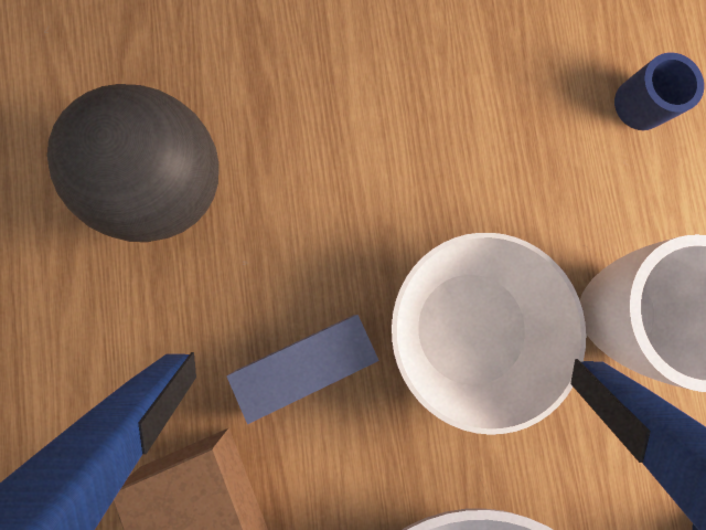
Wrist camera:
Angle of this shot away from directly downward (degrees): 8
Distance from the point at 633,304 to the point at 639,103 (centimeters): 12.0
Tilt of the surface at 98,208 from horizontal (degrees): 50
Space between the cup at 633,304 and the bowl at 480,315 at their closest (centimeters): 0.7
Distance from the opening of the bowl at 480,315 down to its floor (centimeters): 2.4
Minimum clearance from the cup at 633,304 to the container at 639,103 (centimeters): 7.4
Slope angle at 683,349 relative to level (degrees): 77
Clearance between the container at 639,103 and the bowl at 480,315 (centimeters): 10.3
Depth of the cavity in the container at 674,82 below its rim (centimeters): 2.1
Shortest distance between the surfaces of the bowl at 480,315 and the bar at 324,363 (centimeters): 1.0
